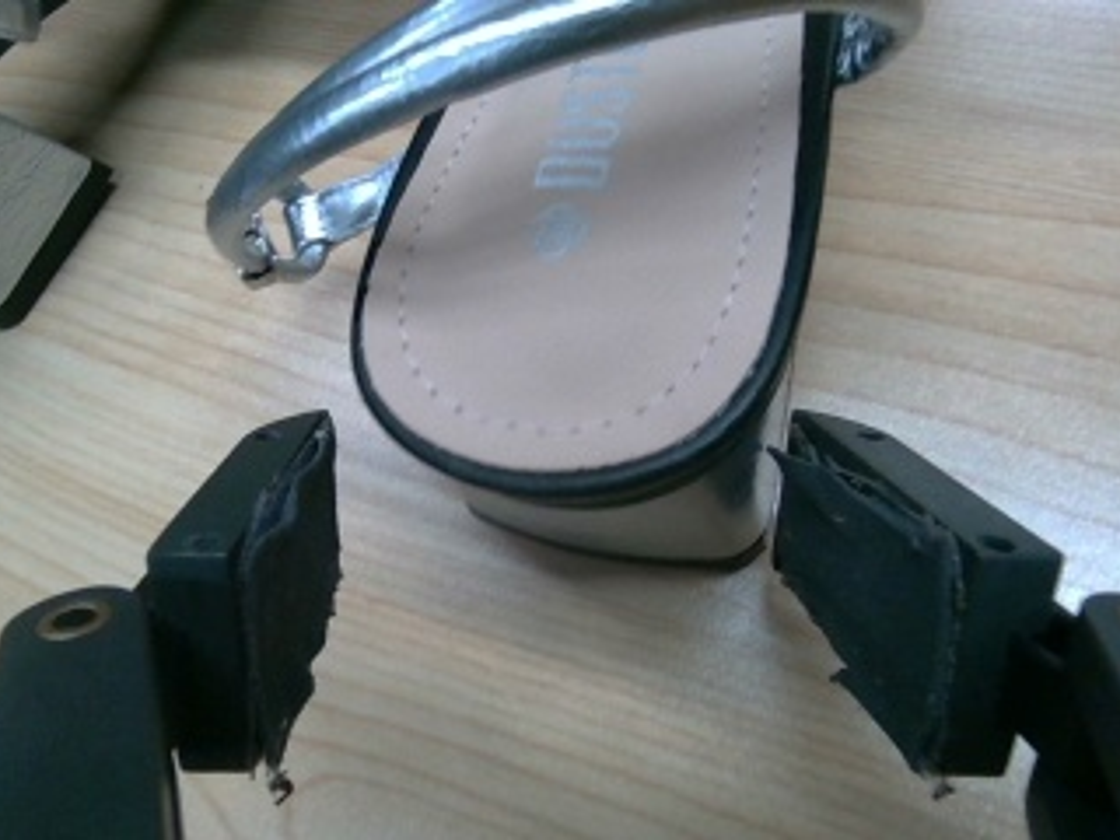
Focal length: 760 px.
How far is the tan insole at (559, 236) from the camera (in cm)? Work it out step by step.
Real span ≈ 5.0 cm
Edge pixels: (391, 228), (786, 249)
Apparent span = √((786 − 391)² + (249 − 228)²) = 396 px
Distance = focal length × real span ÷ apparent span = 760 × 5.0 ÷ 396 = 9.6 cm
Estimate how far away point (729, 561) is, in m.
0.119
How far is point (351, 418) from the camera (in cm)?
14.9
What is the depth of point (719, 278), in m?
0.083
